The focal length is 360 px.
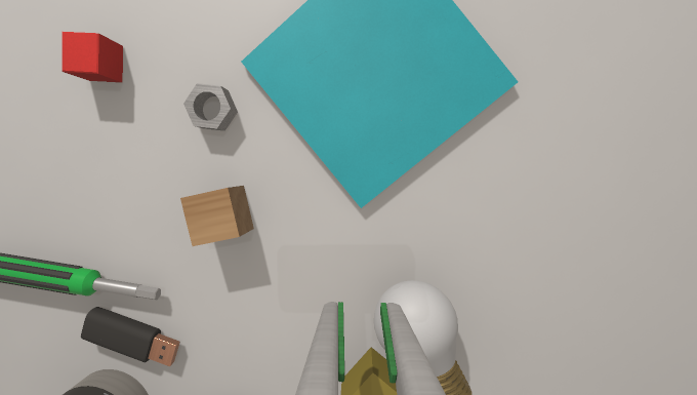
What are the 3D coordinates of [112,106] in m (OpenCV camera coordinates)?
(-0.117, -0.045, 0.170)

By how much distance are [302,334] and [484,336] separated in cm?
8.8

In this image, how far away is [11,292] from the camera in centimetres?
17.9

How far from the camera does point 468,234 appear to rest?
0.170m

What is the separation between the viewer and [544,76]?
16.4cm

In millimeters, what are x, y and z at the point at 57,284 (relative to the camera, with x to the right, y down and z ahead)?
(-141, 42, 164)

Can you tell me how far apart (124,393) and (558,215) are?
0.739 feet

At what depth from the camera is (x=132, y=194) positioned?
0.173 meters

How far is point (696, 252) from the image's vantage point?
169mm

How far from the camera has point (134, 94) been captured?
16.9 centimetres

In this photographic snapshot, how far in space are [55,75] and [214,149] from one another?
0.089 m

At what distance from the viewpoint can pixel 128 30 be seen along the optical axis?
0.548 feet

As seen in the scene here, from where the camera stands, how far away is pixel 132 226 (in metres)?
0.174

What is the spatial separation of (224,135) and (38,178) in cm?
10.1
